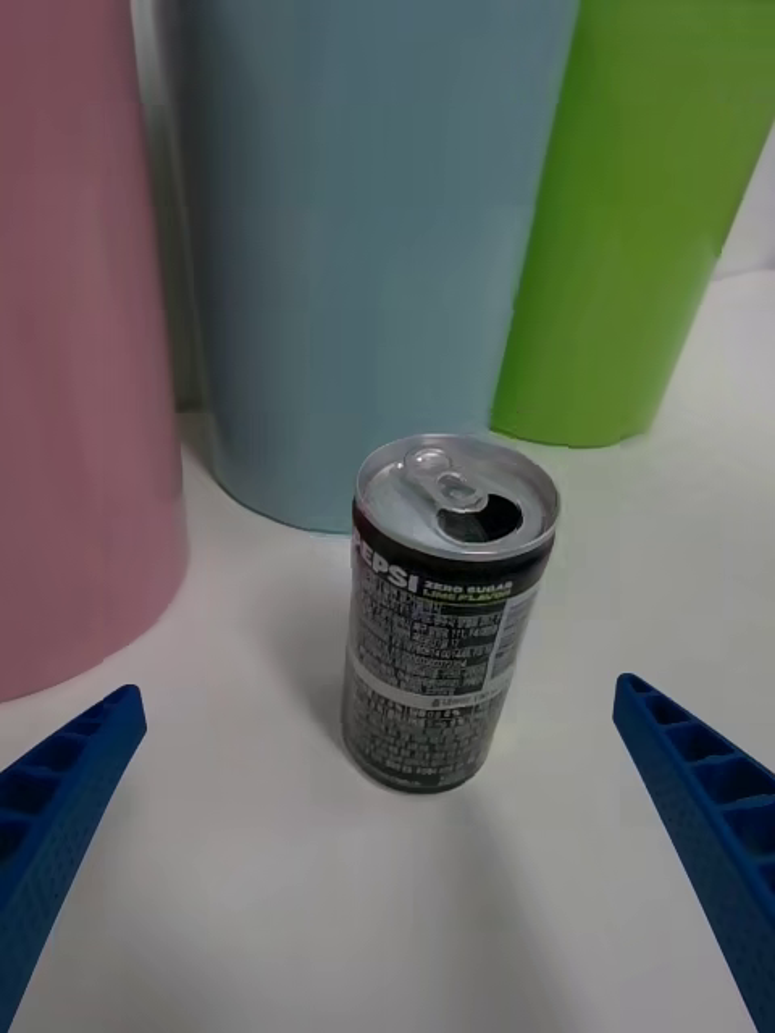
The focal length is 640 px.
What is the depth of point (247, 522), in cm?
31.3
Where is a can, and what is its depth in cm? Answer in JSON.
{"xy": [448, 609], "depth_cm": 15.2}
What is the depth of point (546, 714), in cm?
22.9
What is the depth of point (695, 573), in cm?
30.0
